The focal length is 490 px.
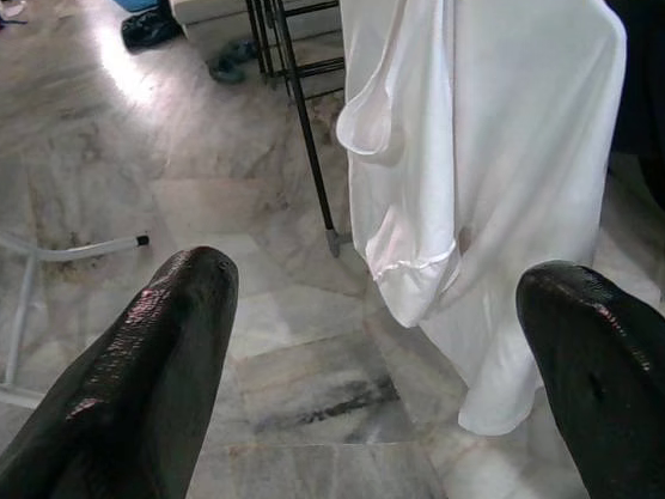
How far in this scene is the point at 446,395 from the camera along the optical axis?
82.3 cm

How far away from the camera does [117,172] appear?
4.446 ft

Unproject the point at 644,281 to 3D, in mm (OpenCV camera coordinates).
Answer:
(607, 63, 915)

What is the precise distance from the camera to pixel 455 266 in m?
0.523

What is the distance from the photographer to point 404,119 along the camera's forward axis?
1.471 feet

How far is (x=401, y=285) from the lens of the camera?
1.810 ft

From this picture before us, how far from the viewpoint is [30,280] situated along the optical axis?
94.1 cm

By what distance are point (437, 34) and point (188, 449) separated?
1.298 feet

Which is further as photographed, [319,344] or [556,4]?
[319,344]

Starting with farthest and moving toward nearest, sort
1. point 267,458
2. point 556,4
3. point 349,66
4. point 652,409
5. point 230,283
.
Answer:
point 267,458
point 349,66
point 556,4
point 230,283
point 652,409

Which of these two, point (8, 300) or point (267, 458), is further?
point (8, 300)

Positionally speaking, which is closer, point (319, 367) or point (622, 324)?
point (622, 324)

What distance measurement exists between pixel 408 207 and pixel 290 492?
51.0cm

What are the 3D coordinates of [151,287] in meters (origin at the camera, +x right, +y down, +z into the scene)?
(-0.029, 0.006, 0.080)

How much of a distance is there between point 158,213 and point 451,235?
921mm

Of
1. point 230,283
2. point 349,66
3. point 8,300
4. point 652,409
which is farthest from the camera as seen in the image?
point 8,300

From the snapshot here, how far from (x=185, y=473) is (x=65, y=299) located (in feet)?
3.737

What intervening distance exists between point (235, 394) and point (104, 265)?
19.01 inches

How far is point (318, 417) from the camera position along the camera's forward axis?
82.7 centimetres

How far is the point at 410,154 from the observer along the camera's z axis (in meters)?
0.466

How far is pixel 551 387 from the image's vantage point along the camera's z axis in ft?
0.280

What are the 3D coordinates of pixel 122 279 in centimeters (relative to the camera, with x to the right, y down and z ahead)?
(-46.4, 6.6, 108.6)

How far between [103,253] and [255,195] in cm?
37.3
